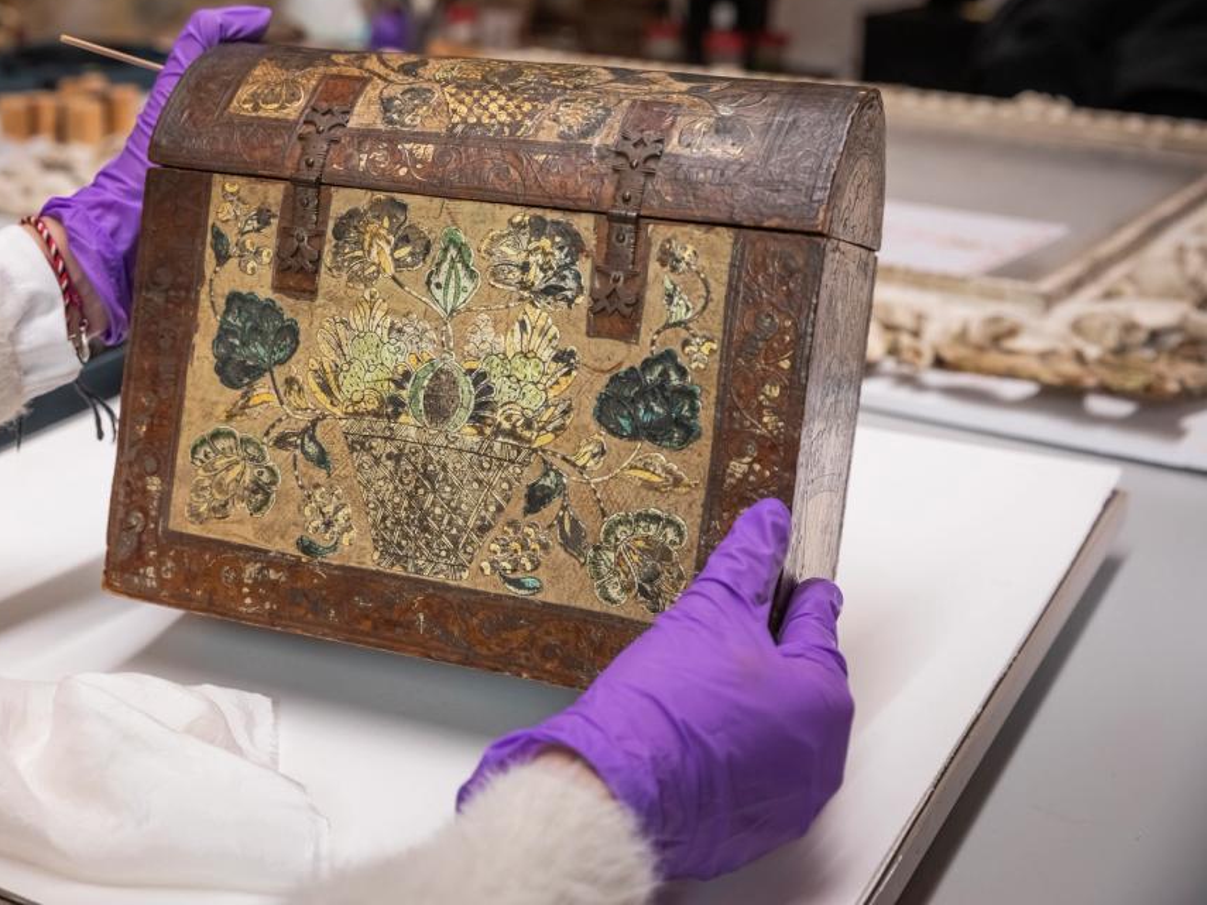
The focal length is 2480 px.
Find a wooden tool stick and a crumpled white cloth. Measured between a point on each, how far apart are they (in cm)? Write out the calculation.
Wooden tool stick: pixel (109, 52), depth ≈ 107.8 cm
Crumpled white cloth: pixel (91, 774), depth ≈ 89.5 cm
Gap in the image plane ≈ 28.1 cm
Depth gap = 107.8 - 89.5 = 18.3 cm
Distance = √(gap in the image plane² + depth gap²) = √(28.1² + 18.3²) = 33.5 cm
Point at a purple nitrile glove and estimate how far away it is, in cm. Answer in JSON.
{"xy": [715, 712], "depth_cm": 84.8}
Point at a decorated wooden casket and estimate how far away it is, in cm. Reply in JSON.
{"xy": [486, 343], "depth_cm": 96.4}
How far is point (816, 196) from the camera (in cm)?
91.6
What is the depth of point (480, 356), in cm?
96.4
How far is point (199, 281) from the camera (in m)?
1.013
